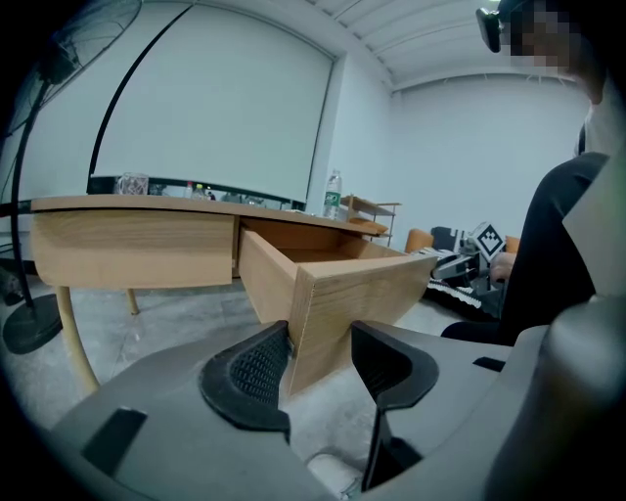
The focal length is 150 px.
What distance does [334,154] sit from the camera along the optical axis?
1.16m

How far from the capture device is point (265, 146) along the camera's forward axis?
1004mm

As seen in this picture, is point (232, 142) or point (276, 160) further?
point (276, 160)

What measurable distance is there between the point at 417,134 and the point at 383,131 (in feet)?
1.42

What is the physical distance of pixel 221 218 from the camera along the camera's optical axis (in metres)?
0.20

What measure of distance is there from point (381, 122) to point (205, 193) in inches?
82.06

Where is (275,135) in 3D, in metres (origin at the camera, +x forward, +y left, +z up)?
(1.019, 0.339, 0.939)

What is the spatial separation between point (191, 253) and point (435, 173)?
204.8 centimetres

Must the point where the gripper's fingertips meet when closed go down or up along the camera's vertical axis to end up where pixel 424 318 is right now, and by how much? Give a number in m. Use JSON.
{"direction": "down", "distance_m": 0.353}

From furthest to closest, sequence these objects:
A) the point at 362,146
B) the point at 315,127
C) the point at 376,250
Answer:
the point at 362,146 → the point at 315,127 → the point at 376,250

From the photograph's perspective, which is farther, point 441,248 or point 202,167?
point 441,248

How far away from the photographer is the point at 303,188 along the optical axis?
51.42 inches

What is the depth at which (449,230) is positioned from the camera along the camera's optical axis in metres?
1.20

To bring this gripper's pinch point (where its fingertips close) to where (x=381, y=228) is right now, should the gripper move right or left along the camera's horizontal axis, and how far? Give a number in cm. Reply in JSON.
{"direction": "right", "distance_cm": 59.4}

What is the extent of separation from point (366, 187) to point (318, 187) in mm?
587

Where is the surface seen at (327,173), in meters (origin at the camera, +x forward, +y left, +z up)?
(1.171, -0.090, 0.642)

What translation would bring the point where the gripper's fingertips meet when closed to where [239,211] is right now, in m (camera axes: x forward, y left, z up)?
(0.085, 0.119, 0.107)

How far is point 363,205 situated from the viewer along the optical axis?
1231 mm

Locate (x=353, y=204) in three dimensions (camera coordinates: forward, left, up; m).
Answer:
(1.256, -0.326, 0.393)

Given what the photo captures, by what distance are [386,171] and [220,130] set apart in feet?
5.93

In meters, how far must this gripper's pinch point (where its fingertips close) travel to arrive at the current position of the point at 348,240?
0.40

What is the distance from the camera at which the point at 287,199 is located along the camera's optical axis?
49.28 inches

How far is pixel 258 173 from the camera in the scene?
1.04m

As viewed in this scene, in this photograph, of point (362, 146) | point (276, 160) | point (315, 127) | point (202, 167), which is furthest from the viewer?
point (362, 146)

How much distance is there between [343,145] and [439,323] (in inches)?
61.53

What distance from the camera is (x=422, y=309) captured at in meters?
0.82

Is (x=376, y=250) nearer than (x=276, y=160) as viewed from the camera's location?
Yes
